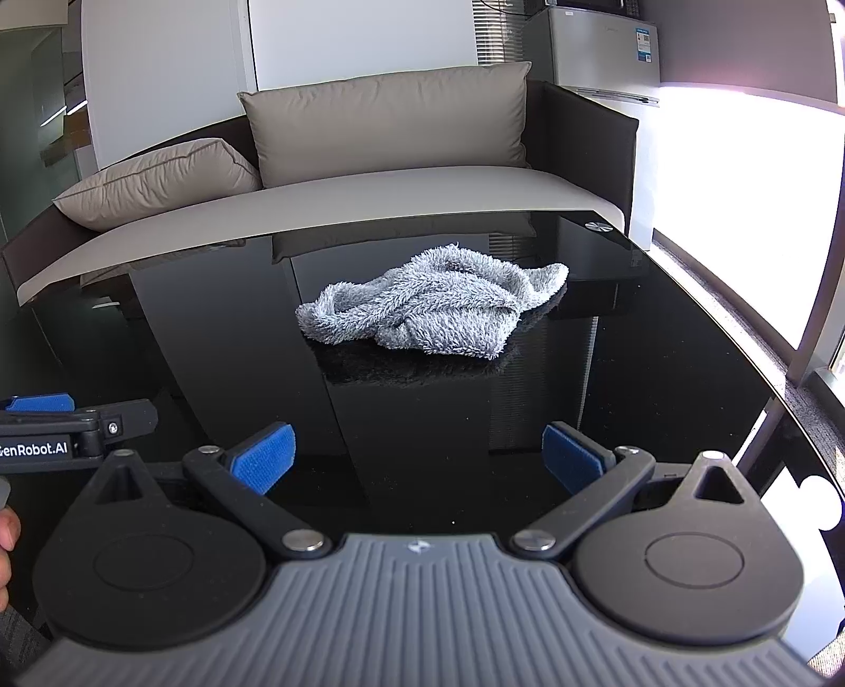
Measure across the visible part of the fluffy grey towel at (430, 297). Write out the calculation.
Physical size: about 18.7 cm
Endpoints: (324, 288), (544, 308)
Apparent size = sqrt((544 - 324)^2 + (308 - 288)^2) = 221 px
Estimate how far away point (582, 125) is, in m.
0.915
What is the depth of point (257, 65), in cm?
132.2
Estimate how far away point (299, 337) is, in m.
0.324
